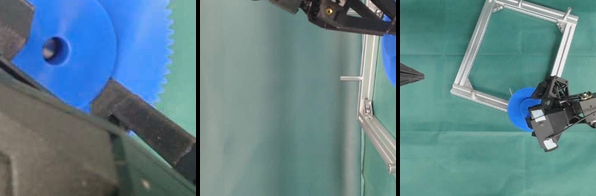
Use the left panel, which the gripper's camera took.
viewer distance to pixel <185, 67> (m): 0.273
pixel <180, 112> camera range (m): 0.276
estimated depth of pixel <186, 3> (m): 0.268
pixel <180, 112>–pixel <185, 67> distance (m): 0.025
